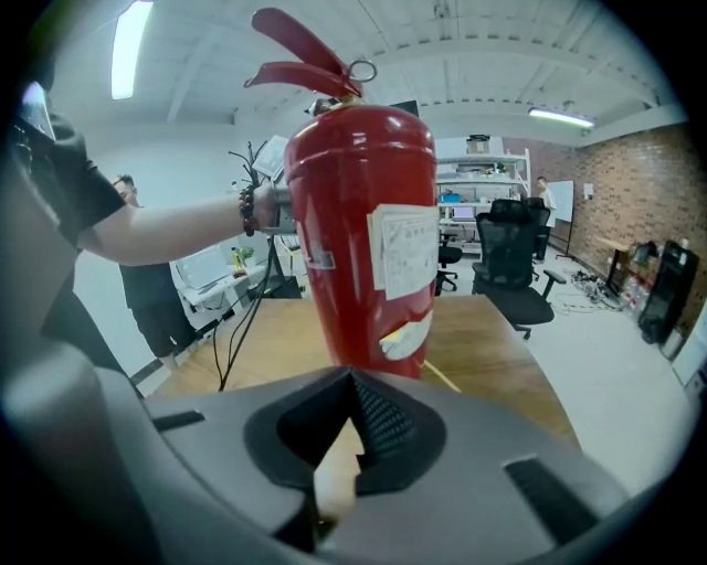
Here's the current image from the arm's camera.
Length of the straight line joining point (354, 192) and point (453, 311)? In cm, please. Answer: 52.1 centimeters.
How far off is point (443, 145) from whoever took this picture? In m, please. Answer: 2.375 meters.
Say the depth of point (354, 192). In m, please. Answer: 0.088 meters.
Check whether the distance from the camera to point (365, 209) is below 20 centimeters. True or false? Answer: True.
